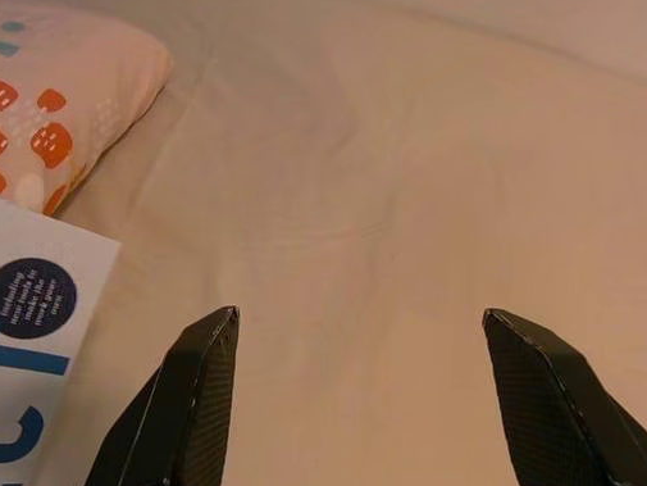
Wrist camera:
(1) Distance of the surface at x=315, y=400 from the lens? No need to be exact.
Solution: 40cm
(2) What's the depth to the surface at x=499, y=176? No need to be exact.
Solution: 61cm
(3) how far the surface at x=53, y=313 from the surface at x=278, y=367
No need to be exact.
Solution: 23cm
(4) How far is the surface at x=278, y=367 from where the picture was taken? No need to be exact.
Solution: 42cm
